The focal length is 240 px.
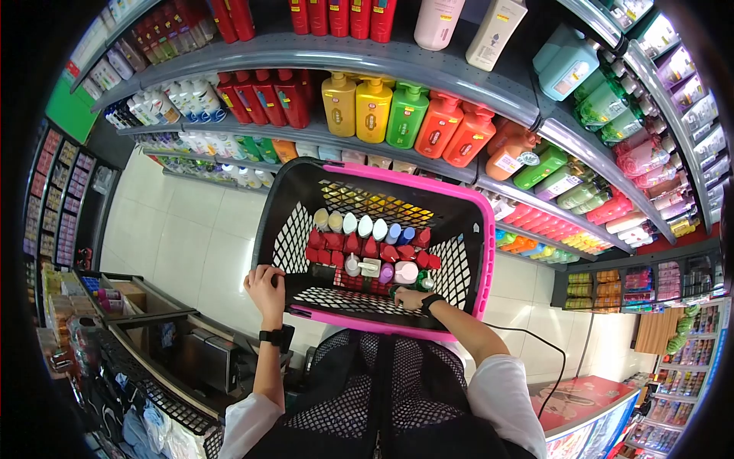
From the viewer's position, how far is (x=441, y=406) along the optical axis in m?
0.23

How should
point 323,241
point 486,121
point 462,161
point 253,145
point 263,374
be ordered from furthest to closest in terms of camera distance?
point 253,145
point 323,241
point 462,161
point 486,121
point 263,374

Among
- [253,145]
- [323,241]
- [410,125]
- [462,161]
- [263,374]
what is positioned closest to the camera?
[263,374]

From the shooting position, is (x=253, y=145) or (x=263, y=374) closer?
(x=263, y=374)

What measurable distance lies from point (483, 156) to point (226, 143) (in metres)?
1.06

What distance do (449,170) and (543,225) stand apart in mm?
582

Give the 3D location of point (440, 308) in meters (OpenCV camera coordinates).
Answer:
(0.133, 0.159, 0.501)

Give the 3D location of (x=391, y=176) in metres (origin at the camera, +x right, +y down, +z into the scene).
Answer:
(0.022, -0.146, 0.547)

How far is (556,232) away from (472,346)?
3.101 feet

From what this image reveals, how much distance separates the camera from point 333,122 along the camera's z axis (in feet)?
1.96

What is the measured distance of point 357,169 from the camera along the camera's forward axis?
1.784 feet

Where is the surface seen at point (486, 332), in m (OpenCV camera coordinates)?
(0.187, 0.170, 0.364)

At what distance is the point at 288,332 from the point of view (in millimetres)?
469

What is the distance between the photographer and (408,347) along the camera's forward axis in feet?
1.41

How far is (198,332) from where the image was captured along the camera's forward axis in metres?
0.99

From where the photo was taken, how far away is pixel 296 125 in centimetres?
64.7

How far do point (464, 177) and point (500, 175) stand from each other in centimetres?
12.3

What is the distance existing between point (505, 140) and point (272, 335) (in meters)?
0.78

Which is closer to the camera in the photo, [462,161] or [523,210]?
[462,161]

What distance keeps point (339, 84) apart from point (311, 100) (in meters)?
0.19

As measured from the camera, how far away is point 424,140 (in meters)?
0.61

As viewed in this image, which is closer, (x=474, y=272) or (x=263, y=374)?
(x=263, y=374)

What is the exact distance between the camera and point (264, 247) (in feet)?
1.69
